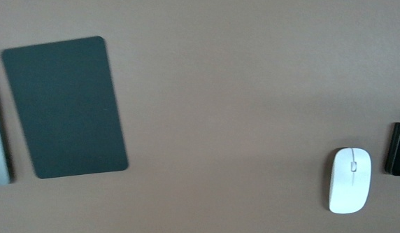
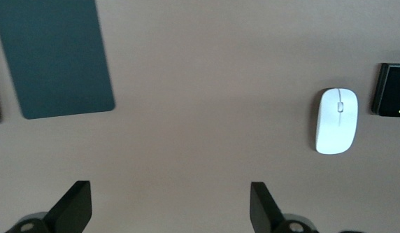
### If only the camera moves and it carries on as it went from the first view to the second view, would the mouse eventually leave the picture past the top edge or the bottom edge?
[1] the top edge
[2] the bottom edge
1

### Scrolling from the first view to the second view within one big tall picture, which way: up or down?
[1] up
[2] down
2

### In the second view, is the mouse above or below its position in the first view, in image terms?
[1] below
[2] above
2

